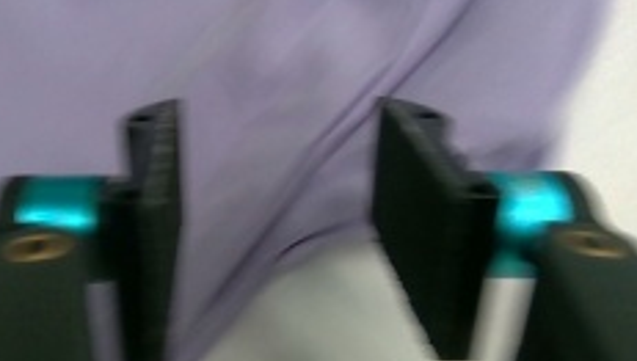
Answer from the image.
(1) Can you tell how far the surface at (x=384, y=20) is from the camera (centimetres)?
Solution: 15.4 centimetres.
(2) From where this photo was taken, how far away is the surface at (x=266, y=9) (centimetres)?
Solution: 15.3 centimetres.
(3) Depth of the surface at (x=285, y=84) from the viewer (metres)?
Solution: 0.140 metres.
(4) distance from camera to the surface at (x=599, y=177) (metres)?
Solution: 0.142 metres.
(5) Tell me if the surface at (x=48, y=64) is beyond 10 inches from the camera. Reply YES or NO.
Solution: NO.
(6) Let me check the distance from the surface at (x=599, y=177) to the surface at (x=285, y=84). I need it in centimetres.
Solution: 7.3 centimetres.
